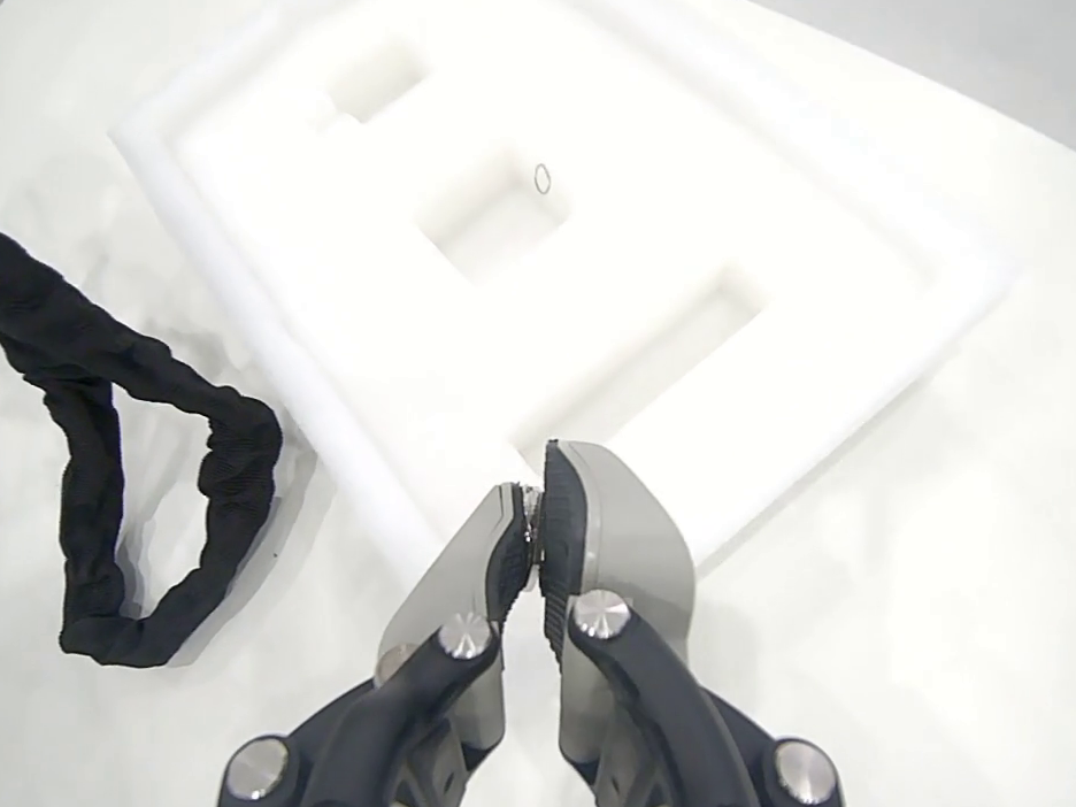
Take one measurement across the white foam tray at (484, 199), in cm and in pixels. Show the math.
True size ≈ 22.0 cm
Edge pixels: (304, 430), (756, 58)
Size in pixels = √((756 - 304)² + (430 - 58)²) = 585 px
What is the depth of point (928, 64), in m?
0.854
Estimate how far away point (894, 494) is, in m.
0.197
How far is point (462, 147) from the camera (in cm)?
22.7
